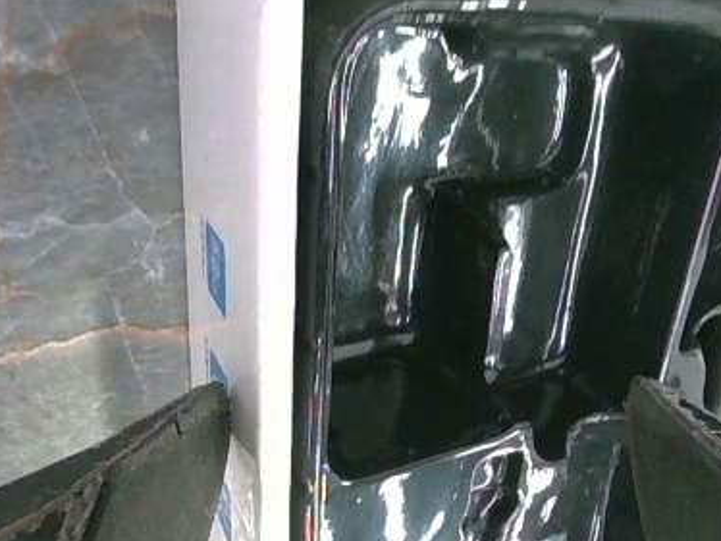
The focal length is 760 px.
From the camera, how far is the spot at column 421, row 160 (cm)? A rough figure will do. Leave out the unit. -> 19
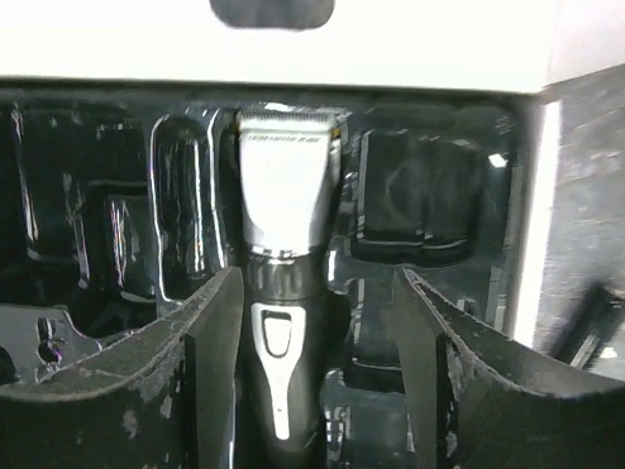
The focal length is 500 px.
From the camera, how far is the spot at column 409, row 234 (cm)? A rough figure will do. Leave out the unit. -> 20
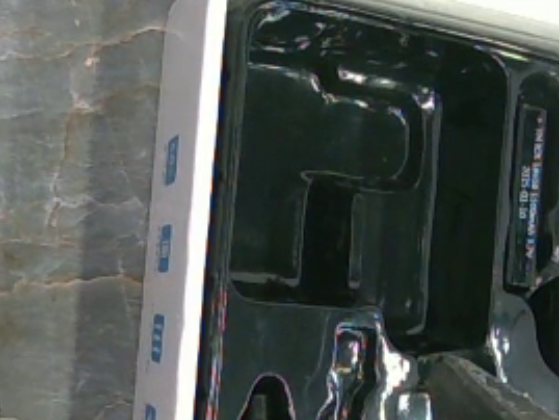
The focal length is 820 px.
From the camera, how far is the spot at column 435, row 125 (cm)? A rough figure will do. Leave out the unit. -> 33
